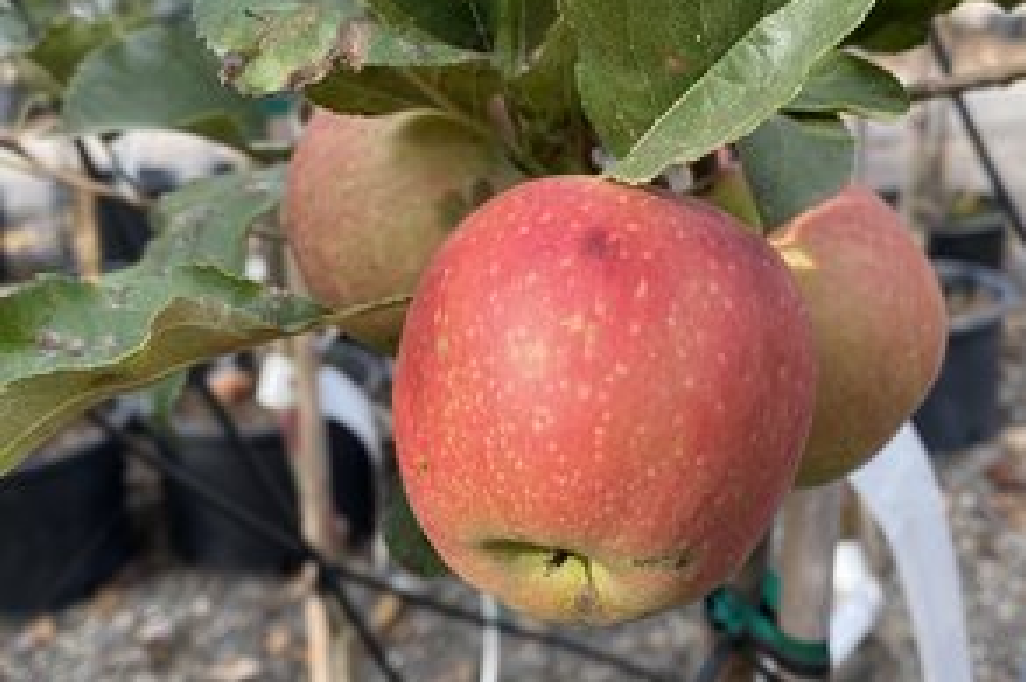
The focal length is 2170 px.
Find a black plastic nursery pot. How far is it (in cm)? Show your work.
Position in the image: (253, 494)
Edge pixels: (166, 501), (372, 484)
Span in the image = sqrt((372 - 166)^2 + (501 - 484)^2) = 207 px
True span ≈ 21.3 cm
Depth = focal length * true span / span in the image = 2170 * 21.3 / 207 = 223.3 cm
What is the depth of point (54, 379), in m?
0.645
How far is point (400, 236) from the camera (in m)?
0.725
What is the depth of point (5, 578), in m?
2.133
